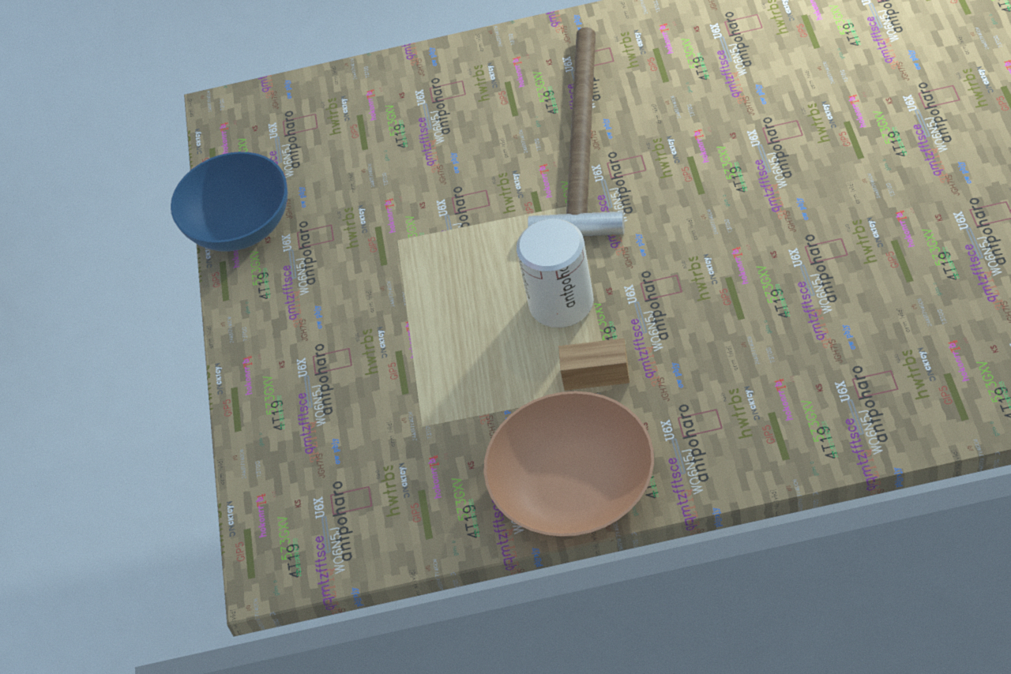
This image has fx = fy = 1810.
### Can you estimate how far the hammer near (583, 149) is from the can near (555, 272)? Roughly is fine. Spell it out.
Twenty-six centimetres.

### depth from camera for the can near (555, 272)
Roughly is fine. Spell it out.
One hundred ninety-five centimetres.

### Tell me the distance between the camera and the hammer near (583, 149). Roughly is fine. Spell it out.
Two hundred sixteen centimetres.

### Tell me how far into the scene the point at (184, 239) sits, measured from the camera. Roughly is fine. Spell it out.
Three hundred thirty-five centimetres.

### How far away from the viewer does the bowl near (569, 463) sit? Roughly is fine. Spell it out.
One hundred ninety-two centimetres.

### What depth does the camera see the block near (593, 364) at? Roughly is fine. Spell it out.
One hundred ninety-five centimetres.

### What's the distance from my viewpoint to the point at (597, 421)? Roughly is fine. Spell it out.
One hundred ninety-three centimetres.

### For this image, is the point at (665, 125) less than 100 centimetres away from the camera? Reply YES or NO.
NO.

